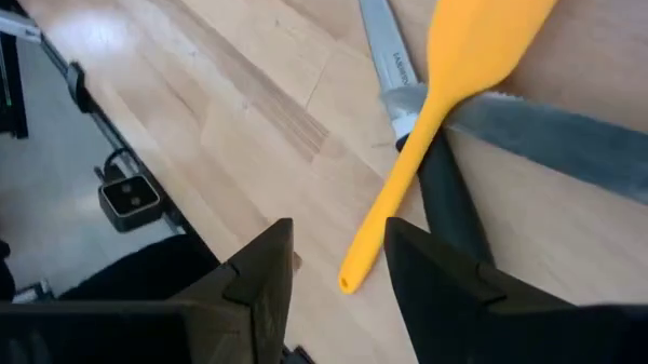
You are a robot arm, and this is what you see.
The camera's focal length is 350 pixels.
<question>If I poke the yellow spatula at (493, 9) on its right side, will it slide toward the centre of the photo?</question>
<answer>Yes.</answer>
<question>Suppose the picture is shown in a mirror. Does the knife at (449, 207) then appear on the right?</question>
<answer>No.</answer>
